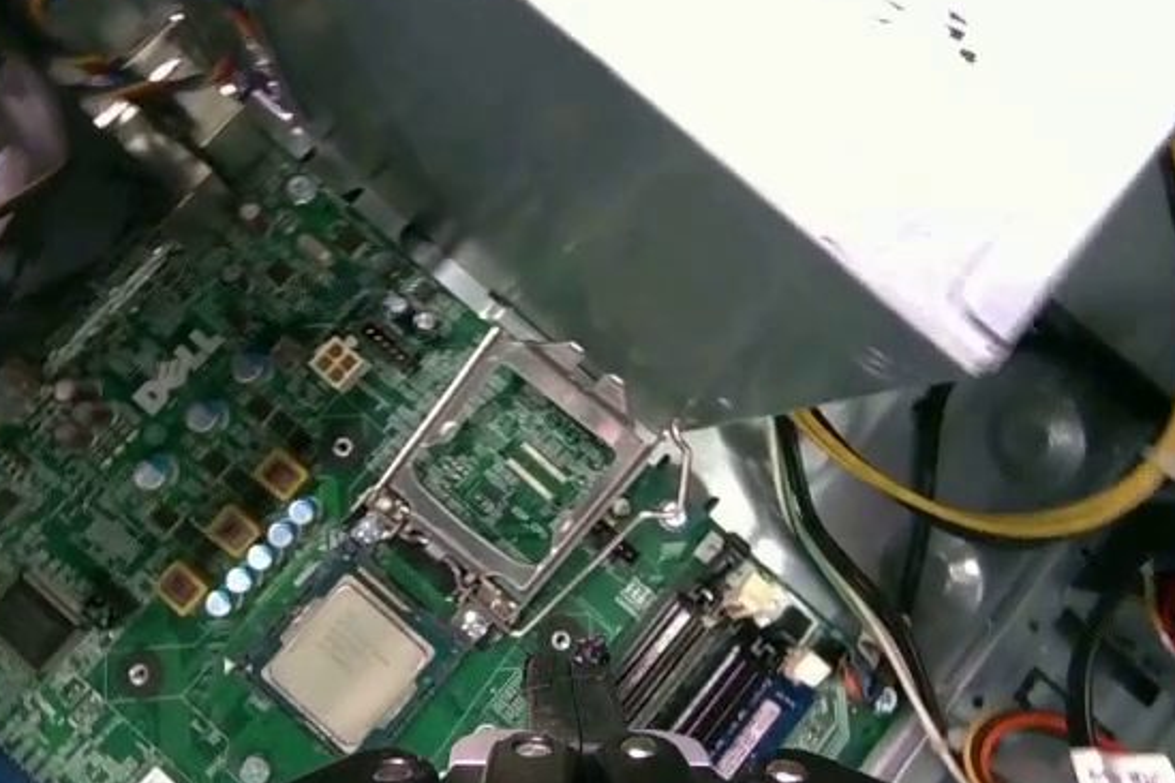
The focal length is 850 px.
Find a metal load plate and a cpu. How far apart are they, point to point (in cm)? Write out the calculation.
Metal load plate: pixel (516, 456), depth ≈ 22.4 cm
Cpu: pixel (345, 655), depth ≈ 20.9 cm
Gap in the image plane ≈ 6.4 cm
Depth gap = 22.4 - 20.9 = 1.5 cm
Straight-line distance = sqrt(gap in the image plane^2 + depth gap^2) = sqrt(6.4^2 + 1.5^2) = 6.6 cm
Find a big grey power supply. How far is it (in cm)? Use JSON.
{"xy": [694, 150], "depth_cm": 9.1}
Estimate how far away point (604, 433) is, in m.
0.226
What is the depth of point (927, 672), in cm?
23.1
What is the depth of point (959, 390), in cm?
24.4
